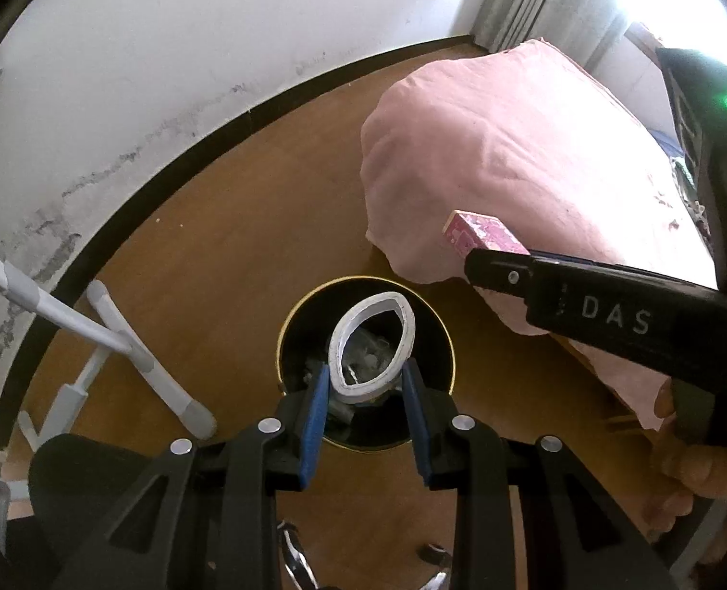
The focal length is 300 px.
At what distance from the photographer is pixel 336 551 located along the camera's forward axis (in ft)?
1.251

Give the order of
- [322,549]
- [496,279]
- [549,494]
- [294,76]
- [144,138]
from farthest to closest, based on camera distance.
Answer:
[294,76], [144,138], [322,549], [496,279], [549,494]

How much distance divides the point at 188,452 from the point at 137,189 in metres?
0.801

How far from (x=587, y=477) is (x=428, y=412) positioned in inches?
2.07

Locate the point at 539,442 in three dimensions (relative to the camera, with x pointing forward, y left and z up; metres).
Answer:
(0.063, -0.048, -0.040)

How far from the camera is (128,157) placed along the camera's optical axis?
1.575ft

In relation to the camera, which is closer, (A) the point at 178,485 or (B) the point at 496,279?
(A) the point at 178,485

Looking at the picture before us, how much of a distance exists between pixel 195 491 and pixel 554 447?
0.094m

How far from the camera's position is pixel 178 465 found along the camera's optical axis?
0.056 metres

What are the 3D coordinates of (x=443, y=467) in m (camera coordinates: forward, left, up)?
(0.063, -0.020, -0.043)

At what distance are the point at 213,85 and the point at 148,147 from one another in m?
0.230

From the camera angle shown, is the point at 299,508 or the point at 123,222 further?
the point at 123,222

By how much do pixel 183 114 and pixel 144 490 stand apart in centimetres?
81.4

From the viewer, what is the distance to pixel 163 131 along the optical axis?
0.526 meters

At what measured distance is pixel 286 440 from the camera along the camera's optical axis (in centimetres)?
7.4

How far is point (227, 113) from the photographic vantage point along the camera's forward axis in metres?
0.675

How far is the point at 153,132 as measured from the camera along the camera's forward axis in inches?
19.63

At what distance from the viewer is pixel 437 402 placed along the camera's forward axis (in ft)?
0.294

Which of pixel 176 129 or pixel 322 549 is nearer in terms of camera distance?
pixel 322 549

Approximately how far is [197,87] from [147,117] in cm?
14.9

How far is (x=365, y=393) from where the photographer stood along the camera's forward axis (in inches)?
5.08

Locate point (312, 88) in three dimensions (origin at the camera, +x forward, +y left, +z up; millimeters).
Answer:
(879, 185, 751)

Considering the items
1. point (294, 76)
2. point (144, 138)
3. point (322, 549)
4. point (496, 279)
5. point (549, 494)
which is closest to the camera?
point (549, 494)
